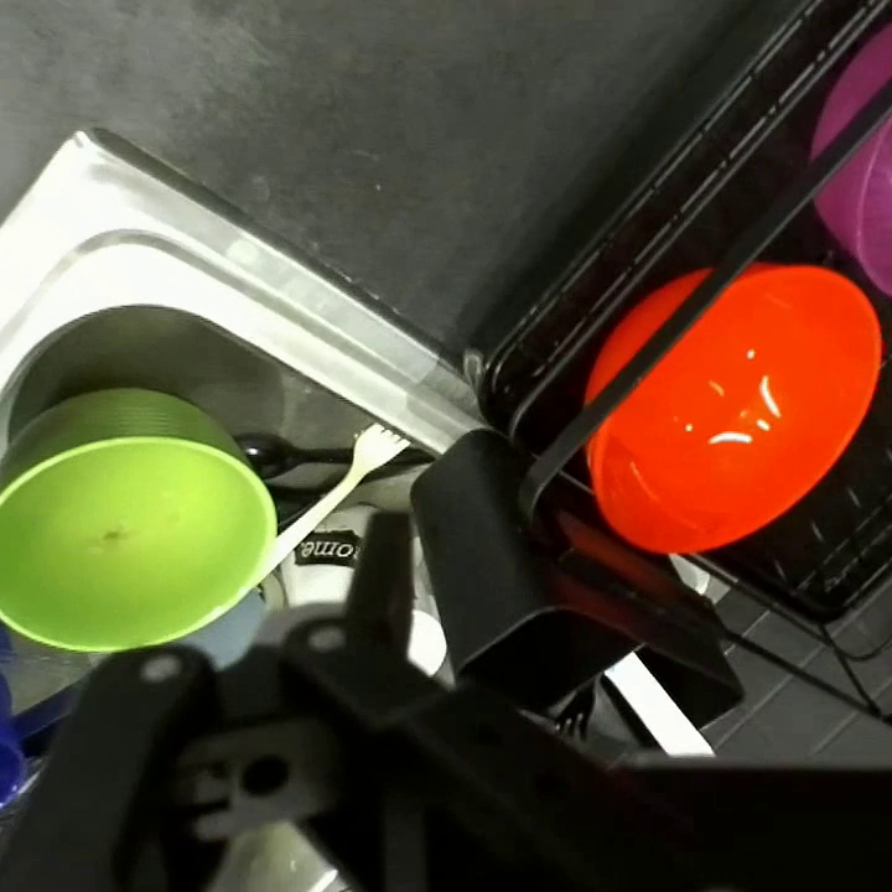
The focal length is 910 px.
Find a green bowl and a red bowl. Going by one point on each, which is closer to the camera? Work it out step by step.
Green bowl: at (124, 540), depth ≈ 51.1 cm
Red bowl: at (729, 431), depth ≈ 42.9 cm
Comparison: 42.9 < 51.1
Closer to the camera: red bowl
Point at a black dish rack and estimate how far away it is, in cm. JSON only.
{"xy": [712, 190], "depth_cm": 35.2}
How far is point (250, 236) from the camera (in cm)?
33.9
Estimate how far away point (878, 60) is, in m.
0.338
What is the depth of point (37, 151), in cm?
30.1
